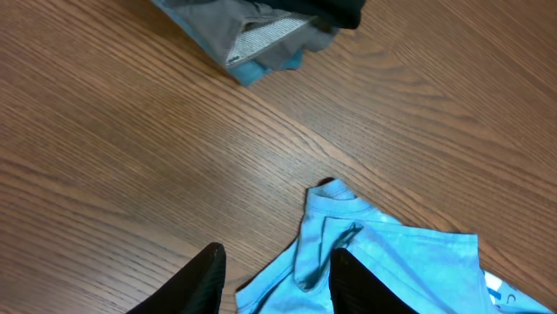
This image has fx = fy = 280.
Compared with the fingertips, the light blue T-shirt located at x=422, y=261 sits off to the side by 17 centimetres to the right.
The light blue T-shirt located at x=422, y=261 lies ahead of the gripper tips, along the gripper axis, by 17 centimetres.
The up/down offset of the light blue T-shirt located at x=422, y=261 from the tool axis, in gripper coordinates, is 18 centimetres down.
